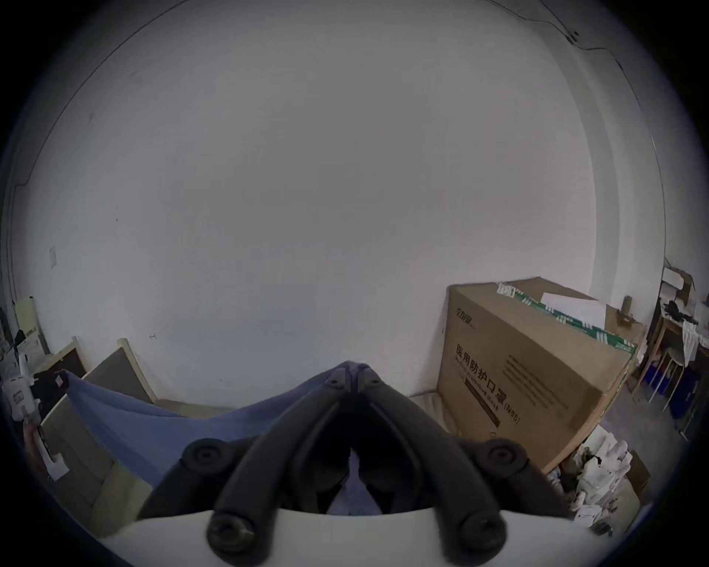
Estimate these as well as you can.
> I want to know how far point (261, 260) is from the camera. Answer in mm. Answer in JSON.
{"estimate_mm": 611}
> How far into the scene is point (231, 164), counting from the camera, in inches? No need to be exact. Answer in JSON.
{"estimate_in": 20}
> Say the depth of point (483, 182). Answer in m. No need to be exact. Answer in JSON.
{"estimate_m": 0.61}
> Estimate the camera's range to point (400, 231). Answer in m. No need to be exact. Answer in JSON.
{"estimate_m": 0.64}
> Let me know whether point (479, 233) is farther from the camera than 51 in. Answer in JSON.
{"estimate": false}
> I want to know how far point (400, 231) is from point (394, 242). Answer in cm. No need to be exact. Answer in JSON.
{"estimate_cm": 4}
